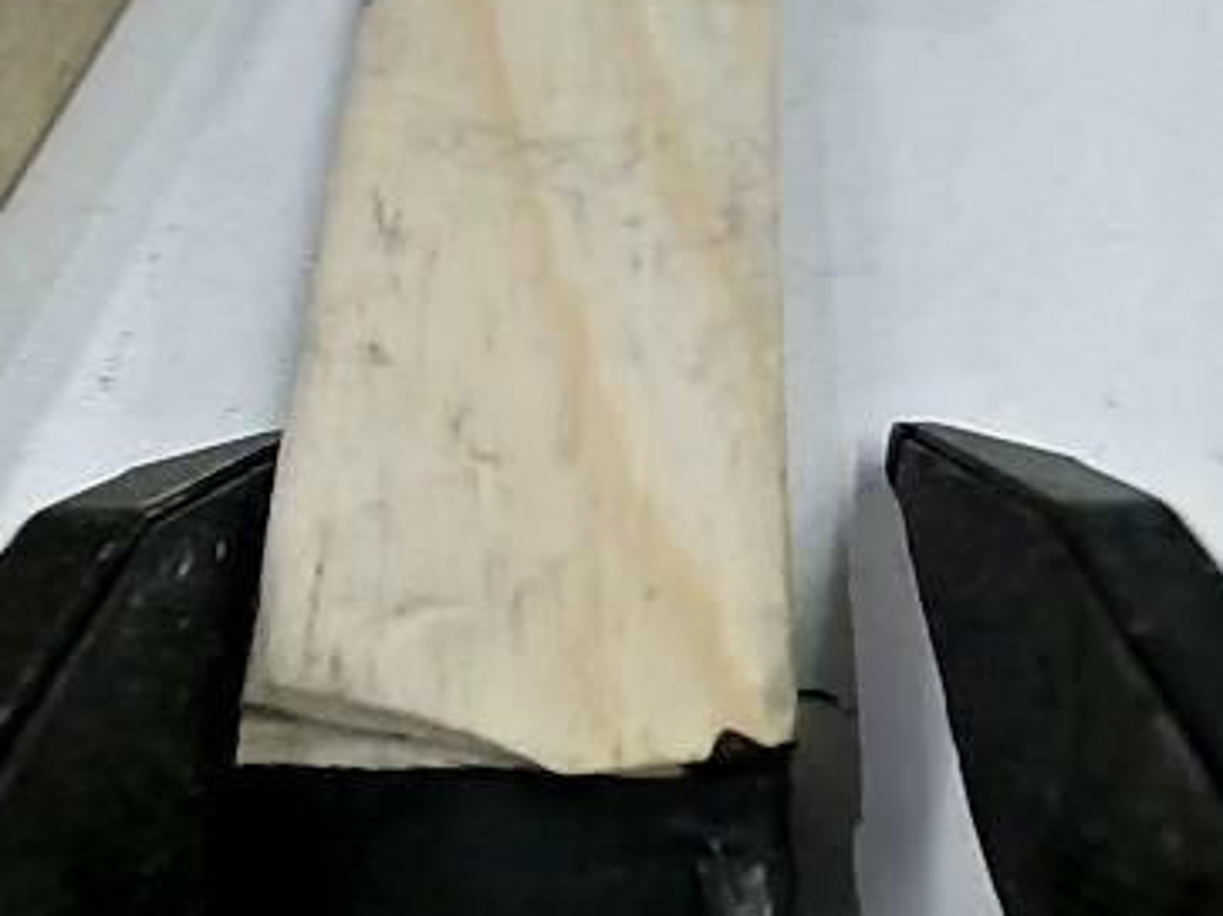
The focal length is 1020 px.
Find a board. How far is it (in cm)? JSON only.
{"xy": [528, 525], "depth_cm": 7.8}
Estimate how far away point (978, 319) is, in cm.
10.7
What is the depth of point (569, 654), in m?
0.07
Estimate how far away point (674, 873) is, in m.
0.07
